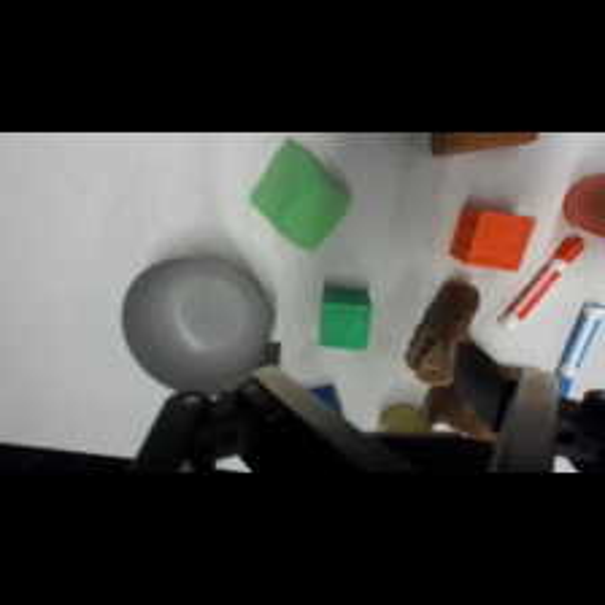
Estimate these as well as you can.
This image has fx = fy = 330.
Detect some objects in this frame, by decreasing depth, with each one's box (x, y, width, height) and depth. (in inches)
blue cube block: [311, 386, 32, 30]; 17.9 in
gray bowl: [122, 259, 148, 135]; 17.5 in
yellow round object: [381, 405, 51, 30]; 17.2 in
blue marker: [559, 302, 46, 95]; 15.9 in
brown stuffed toy: [405, 284, 76, 102]; 14.9 in
green cube block: [319, 289, 54, 62]; 14.6 in
red marker: [500, 238, 86, 92]; 14.4 in
green cube block: [251, 140, 100, 108]; 13.3 in
orange cube block: [451, 208, 84, 65]; 13.1 in

